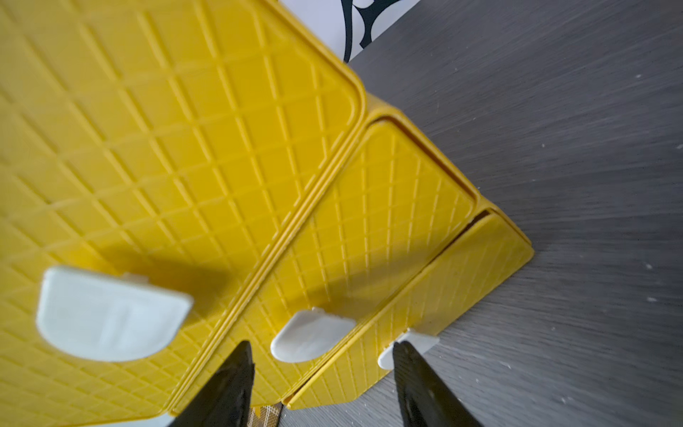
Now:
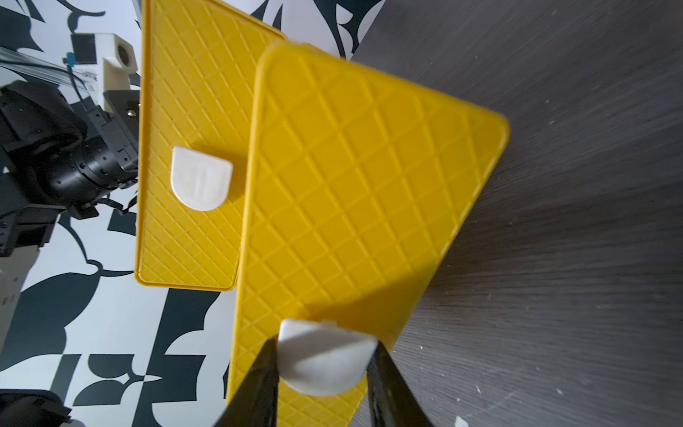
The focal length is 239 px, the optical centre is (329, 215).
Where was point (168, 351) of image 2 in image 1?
hidden
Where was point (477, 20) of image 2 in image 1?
[552, 98]
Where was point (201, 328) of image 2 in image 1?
hidden
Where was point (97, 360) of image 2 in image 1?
out of view
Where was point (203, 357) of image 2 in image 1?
hidden
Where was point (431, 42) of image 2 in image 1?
[476, 91]
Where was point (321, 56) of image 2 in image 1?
moved
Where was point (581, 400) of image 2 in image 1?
out of view
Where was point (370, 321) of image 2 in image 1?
moved
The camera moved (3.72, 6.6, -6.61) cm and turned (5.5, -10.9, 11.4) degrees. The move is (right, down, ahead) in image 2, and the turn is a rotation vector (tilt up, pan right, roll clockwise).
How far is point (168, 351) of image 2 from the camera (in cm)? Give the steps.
In image 1: hidden, so can't triangulate
Depth by eye ~ 62.4 cm
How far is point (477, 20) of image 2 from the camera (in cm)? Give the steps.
In image 1: (552, 98)
Lens distortion: small, but non-square pixels can throw off triangulation
Depth by eye ~ 20.8 cm
